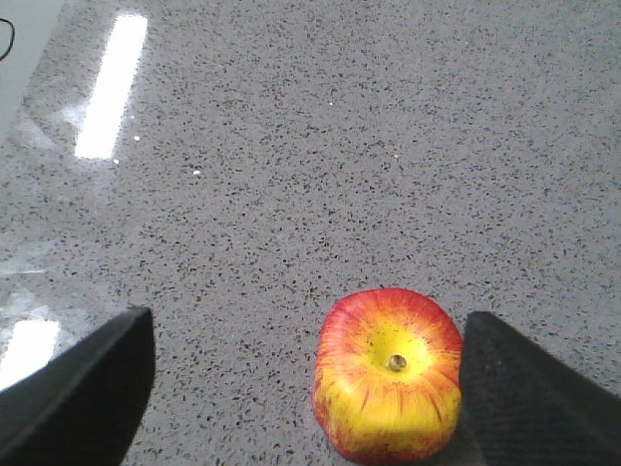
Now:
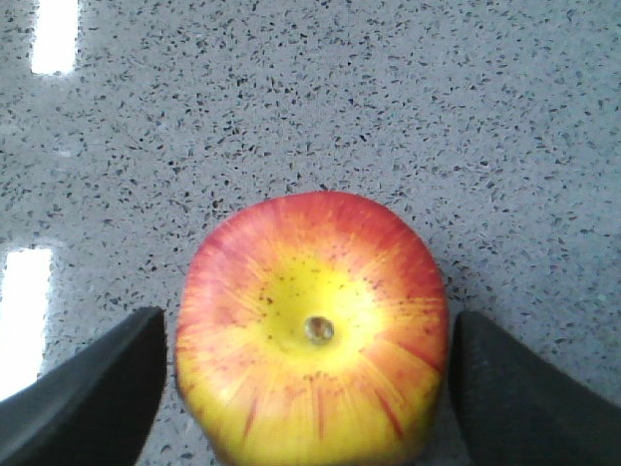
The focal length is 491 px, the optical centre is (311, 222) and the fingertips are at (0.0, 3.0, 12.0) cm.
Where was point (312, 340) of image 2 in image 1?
[395, 366]
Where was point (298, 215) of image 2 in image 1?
[387, 299]
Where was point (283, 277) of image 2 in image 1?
[379, 332]
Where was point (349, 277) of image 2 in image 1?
[414, 336]
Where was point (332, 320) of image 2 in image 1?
[405, 357]
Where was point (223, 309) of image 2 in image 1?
[348, 345]
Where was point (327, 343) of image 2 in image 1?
[402, 369]
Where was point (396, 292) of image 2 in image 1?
[439, 346]
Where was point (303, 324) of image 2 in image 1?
[389, 358]
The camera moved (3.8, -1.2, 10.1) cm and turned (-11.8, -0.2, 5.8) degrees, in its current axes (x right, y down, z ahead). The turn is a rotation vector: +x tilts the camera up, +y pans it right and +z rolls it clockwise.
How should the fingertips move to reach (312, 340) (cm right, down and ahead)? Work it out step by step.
Match in image 1: (395, 366)
Lens distortion: small
Without the rotation = (395, 366) rotated by (11.8, 0.2, -5.8) degrees = (402, 252)
Parallax in x = 402 - 312 = 90 px
Pixels from centre = 402 - 311 = 91 px
Depth = (focal length · move right - pixels from centre · move ahead) / parallax = (491 · 3.8 - 91 · 10.1) / 90 = (1865.8 - 919.1) / 90 = 946.7 / 90 = 10.5 cm
Right of the camera = (x - centre x) · depth / focal length = (312 - 311) · 10.5 / 491 = 0.0 cm
Down from the camera = (y - centre y) · depth / focal length = (340 - 222) · 10.5 / 491 = 2.5 cm
From the fingertips = (right, down, depth) - fingertips = (0.0, 2.5, 10.5) - (0.0, 3.0, 12.0) = (0.0, -0.5, -1.5) cm
Between the fingers? yes
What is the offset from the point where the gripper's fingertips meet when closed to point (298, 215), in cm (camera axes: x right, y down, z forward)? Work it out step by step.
Match in image 1: (387, 299)
Lens distortion: small
Without the rotation = (387, 299) rotated by (11.8, 0.2, -5.8) degrees = (390, 189)
Parallax in x = 390 - 298 = 92 px
Pixels from centre = 390 - 311 = 79 px
Depth = (focal length · move right - pixels from centre · move ahead) / parallax = (491 · 3.8 - 79 · 10.1) / 92 = (1865.8 - 797.9) / 92 = 1067.9 / 92 = 11.6 cm
Right of the camera = (x - centre x) · depth / focal length = (298 - 311) · 11.6 / 491 = -0.3 cm
Down from the camera = (y - centre y) · depth / focal length = (215 - 222) · 11.6 / 491 = -0.2 cm
From the fingertips = (right, down, depth) - fingertips = (-0.3, -0.2, 11.6) - (0.0, 3.0, 12.0) = (-0.3, -3.2, -0.4) cm
Between the fingers? no
